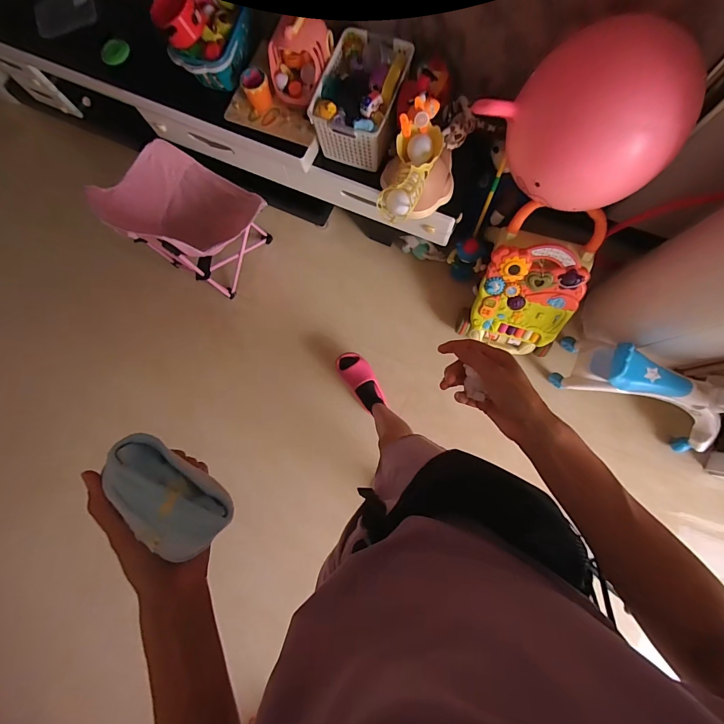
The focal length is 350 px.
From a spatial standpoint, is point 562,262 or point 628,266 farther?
point 628,266

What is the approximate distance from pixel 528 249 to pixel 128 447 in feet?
3.834

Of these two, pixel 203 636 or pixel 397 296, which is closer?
pixel 203 636

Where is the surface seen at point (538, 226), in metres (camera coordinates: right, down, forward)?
(0.727, -0.558, 1.446)

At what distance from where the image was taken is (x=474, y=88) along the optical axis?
3.535 feet

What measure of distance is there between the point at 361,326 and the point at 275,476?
0.753 metres

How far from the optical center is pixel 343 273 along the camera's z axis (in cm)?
159.5

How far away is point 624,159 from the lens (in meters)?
0.802

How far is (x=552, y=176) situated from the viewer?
2.853 ft

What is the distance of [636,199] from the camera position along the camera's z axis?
1.147m

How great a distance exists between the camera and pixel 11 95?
152.2 cm

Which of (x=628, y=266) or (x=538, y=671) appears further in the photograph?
(x=628, y=266)

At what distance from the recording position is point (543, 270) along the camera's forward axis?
1117 mm

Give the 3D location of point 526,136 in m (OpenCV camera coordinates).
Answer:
(0.395, -0.541, 0.846)

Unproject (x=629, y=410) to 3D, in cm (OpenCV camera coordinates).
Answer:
(100.2, 18.1, 131.7)

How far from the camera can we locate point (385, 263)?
1.533 m

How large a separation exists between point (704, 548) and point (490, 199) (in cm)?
190.7

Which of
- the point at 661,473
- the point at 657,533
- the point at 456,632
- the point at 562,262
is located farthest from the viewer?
the point at 661,473

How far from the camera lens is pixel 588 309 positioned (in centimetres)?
141.8

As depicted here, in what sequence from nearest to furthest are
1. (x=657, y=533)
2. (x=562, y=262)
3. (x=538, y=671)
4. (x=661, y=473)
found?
(x=538, y=671), (x=657, y=533), (x=562, y=262), (x=661, y=473)

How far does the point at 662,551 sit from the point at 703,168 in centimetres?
116.9

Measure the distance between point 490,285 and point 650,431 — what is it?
34.19 inches

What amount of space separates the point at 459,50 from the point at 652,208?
77.4cm
